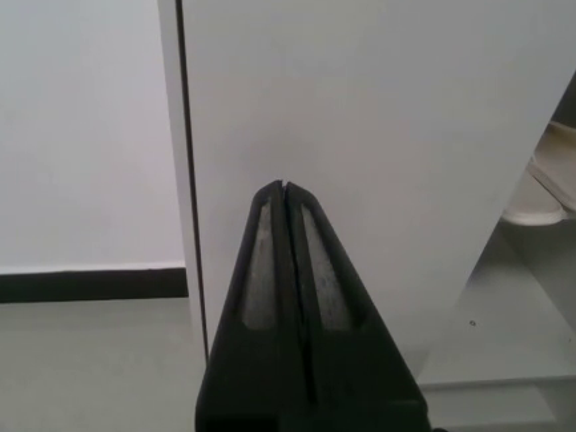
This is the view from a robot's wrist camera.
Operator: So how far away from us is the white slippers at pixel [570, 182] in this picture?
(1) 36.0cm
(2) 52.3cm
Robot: 2
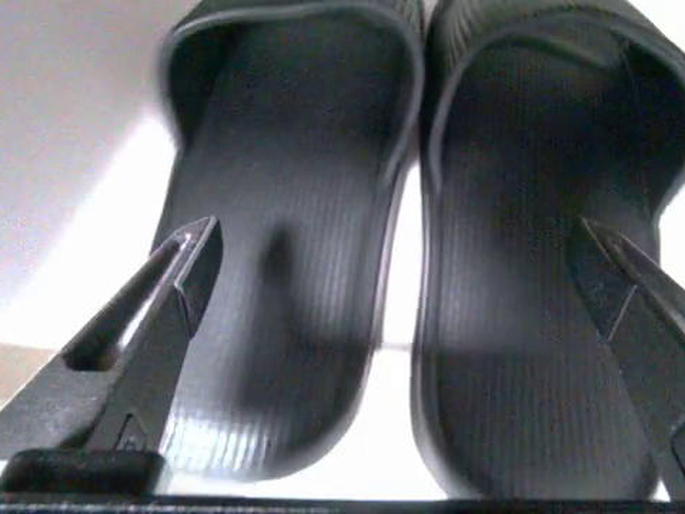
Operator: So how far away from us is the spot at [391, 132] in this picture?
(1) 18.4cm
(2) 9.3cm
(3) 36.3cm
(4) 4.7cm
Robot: 1
